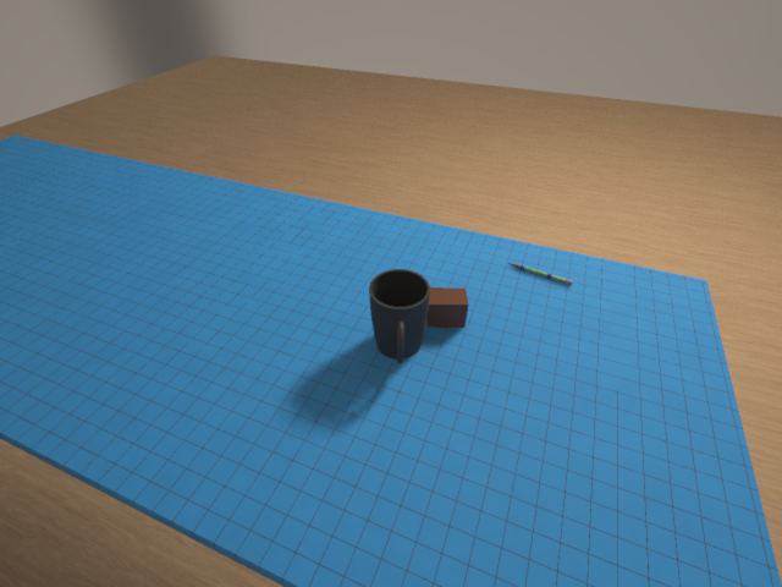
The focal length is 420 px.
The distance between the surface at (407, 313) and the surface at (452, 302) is 11.9 cm.
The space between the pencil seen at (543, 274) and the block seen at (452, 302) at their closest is 16.4 cm.
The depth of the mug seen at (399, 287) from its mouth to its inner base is 10.6 cm.
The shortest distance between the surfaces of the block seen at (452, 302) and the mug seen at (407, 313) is 1.6 cm.
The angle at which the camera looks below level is 42 degrees.
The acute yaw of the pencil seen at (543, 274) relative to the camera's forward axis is 59 degrees.
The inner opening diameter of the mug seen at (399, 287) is 7.9 cm.
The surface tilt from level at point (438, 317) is 90 degrees.
